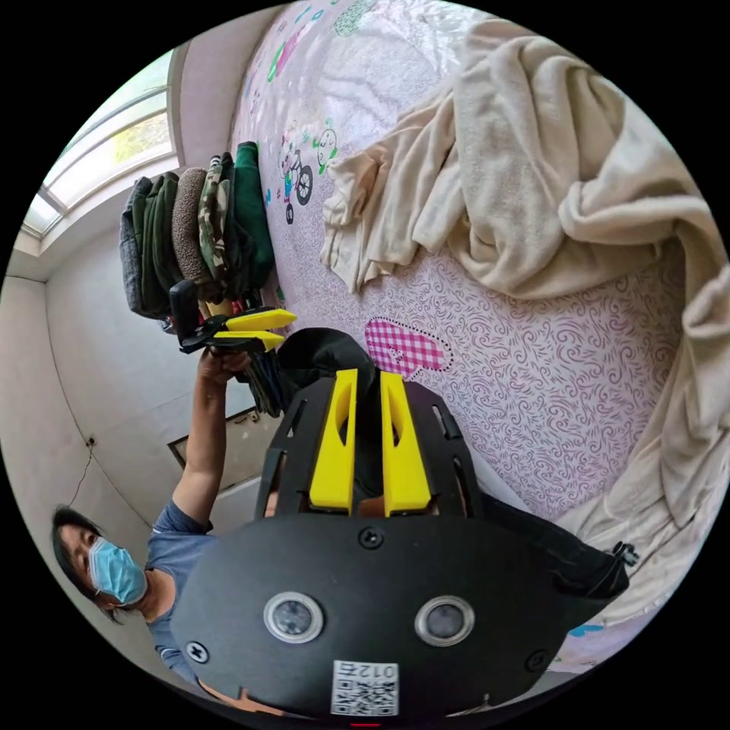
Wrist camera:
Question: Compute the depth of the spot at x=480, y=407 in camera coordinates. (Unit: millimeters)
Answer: 200 millimeters

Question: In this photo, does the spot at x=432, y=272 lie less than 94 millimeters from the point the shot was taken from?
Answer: no

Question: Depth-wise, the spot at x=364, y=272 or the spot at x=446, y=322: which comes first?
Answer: the spot at x=446, y=322

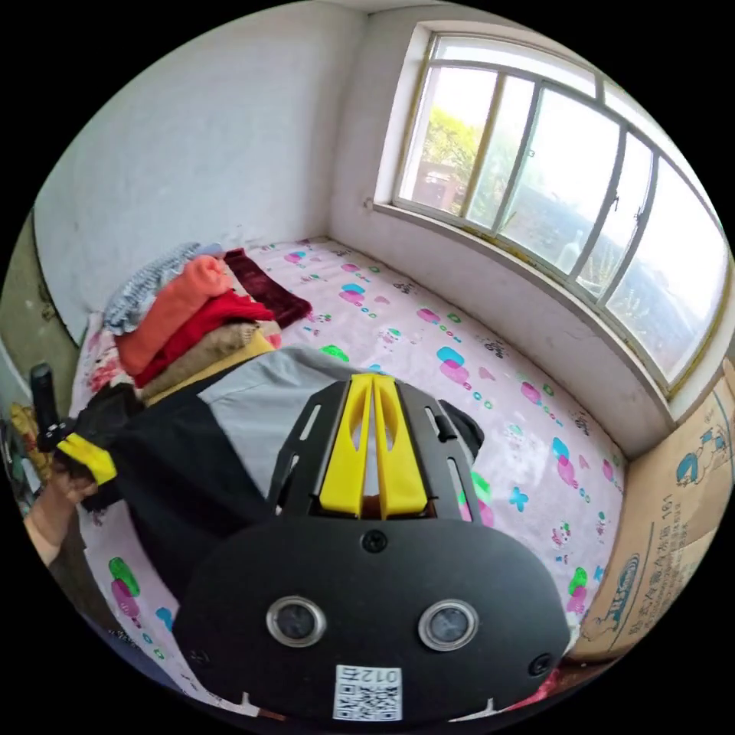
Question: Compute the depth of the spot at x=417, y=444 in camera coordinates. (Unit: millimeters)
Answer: 76 millimeters

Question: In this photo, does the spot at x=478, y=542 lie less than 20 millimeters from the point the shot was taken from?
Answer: no

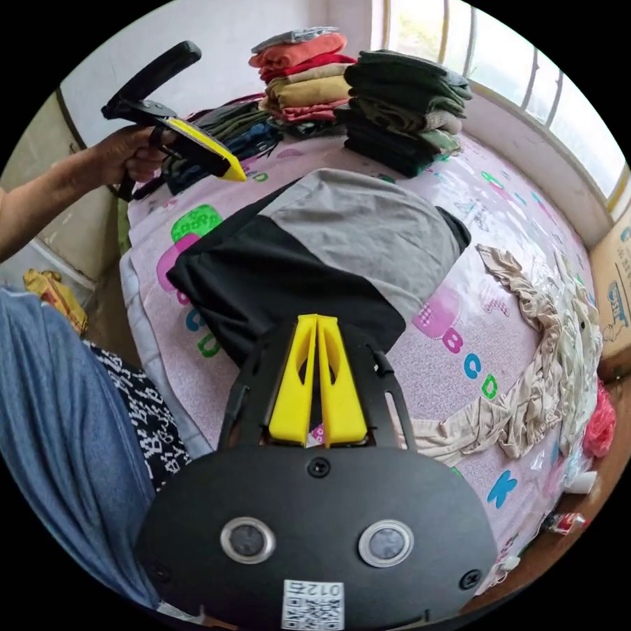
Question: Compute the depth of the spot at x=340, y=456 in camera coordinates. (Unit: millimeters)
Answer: 47 millimeters

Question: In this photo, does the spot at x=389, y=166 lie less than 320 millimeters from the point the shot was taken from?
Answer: no

